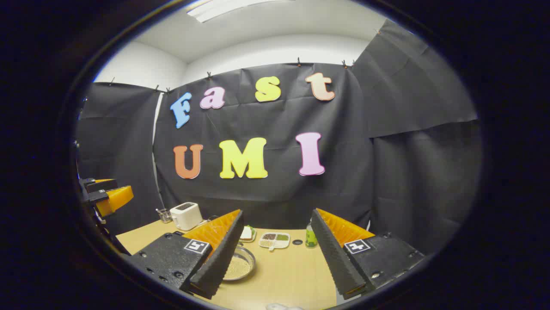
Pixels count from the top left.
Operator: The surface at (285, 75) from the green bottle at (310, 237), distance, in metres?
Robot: 1.148 metres
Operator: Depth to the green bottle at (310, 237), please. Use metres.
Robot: 0.509 metres
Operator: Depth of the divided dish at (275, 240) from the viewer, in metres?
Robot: 0.617 metres
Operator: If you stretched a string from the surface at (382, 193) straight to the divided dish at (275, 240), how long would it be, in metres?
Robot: 0.698 metres
